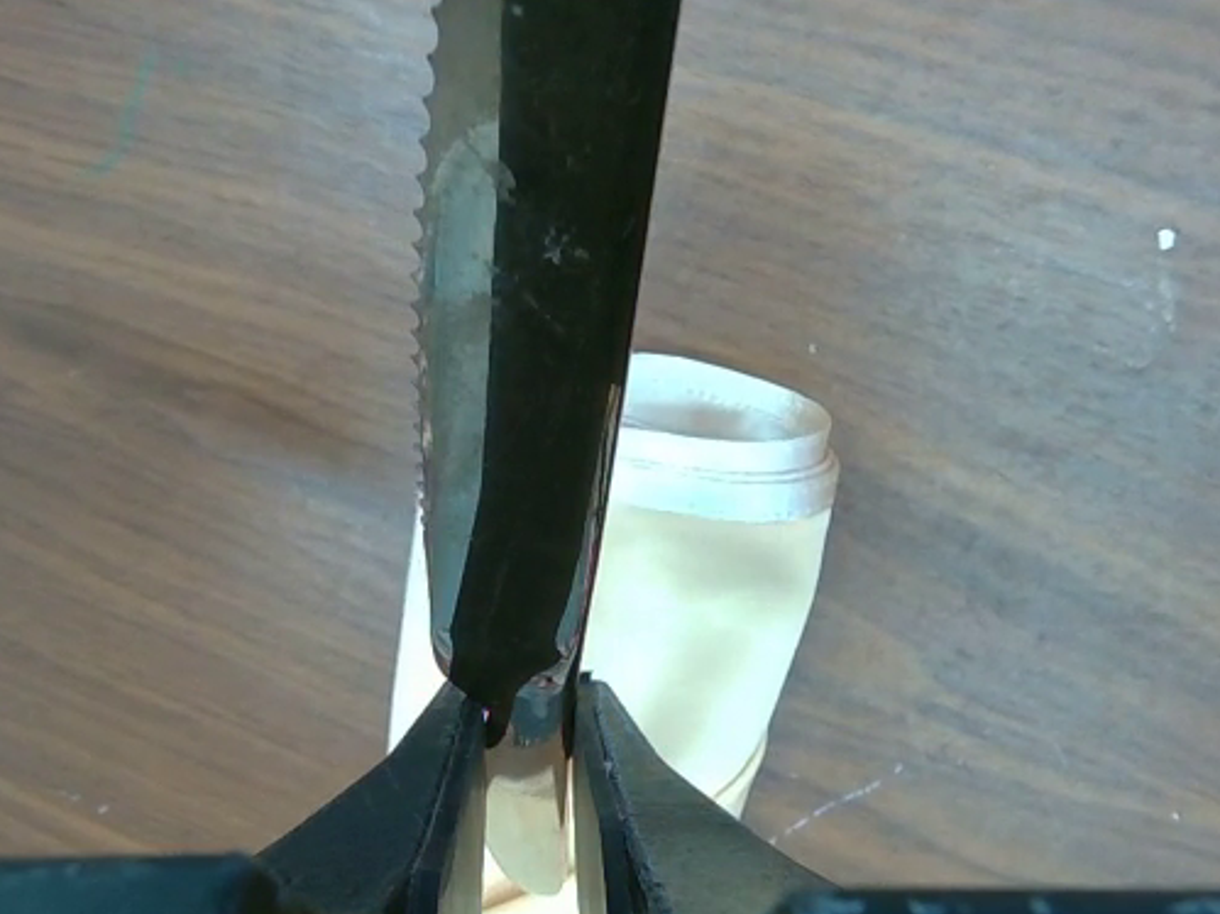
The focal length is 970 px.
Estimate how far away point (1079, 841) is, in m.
0.229
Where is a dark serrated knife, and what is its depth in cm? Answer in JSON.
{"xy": [551, 69], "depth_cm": 7.2}
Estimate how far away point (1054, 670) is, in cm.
21.7
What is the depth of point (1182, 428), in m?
0.195
